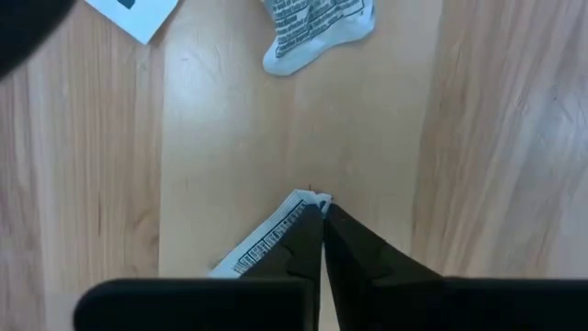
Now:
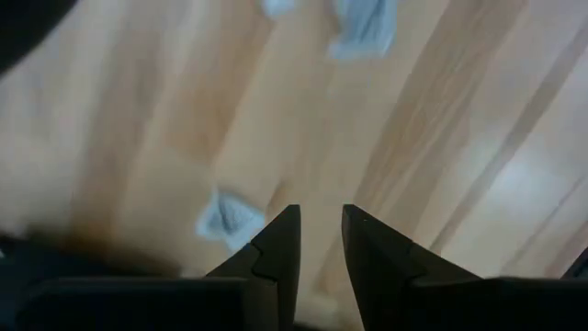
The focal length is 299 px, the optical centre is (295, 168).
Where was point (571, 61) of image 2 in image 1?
out of view
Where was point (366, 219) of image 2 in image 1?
on the gripper
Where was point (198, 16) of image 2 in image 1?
[31, 88]
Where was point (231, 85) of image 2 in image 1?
[125, 176]
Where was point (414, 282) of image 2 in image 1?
on the gripper
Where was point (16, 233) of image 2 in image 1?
out of view
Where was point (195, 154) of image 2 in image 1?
hidden
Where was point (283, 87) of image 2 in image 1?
[208, 153]
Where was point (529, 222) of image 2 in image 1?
out of view
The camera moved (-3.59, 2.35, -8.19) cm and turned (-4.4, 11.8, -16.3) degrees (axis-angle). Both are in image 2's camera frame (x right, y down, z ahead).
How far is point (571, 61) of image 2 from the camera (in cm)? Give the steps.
In image 1: out of view, so can't triangulate
Depth by eye: about 18.9 cm
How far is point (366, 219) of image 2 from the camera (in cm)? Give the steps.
In image 1: it moves with the camera, so can't triangulate
Depth by eye: about 9.2 cm
